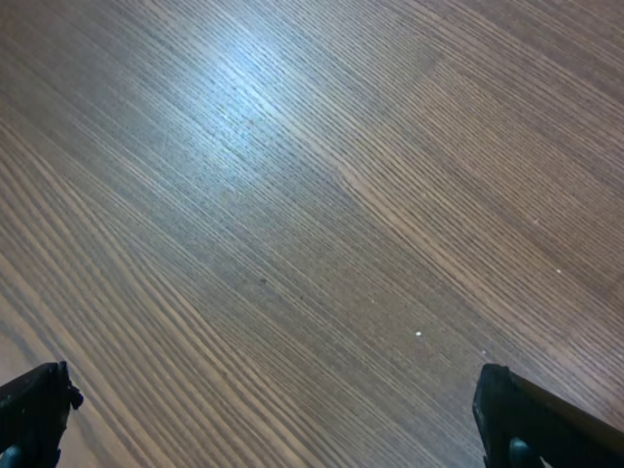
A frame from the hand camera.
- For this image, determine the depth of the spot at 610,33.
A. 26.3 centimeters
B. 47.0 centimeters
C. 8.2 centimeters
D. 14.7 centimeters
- A
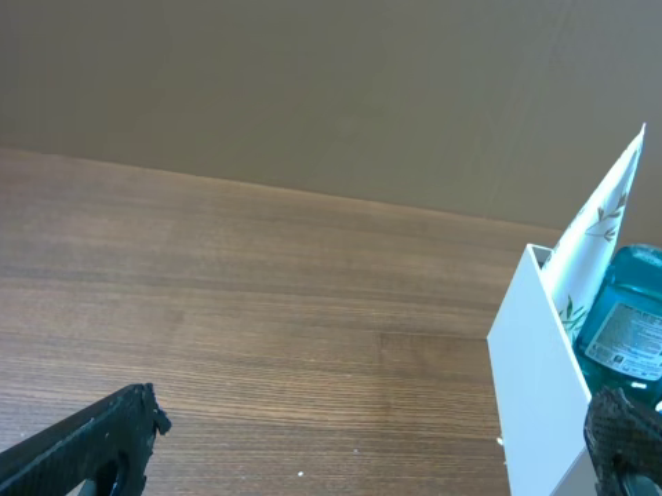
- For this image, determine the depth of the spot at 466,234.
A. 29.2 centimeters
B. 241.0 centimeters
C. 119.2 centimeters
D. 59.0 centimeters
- D
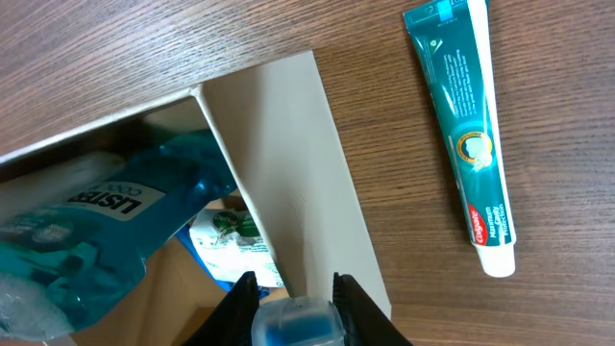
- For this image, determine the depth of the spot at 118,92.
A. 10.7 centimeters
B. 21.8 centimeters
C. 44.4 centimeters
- B
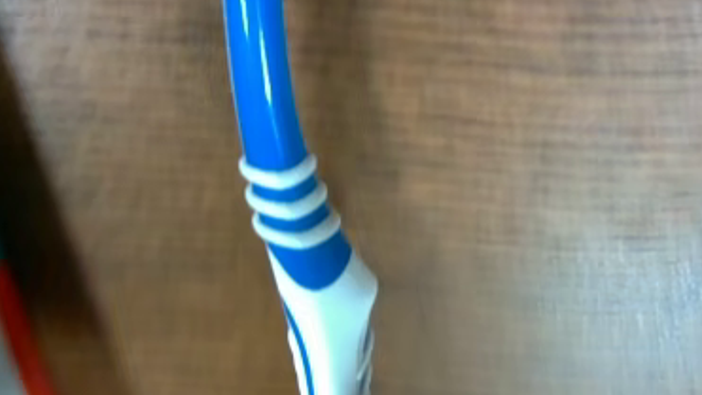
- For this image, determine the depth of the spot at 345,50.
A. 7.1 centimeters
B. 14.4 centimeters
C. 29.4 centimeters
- A
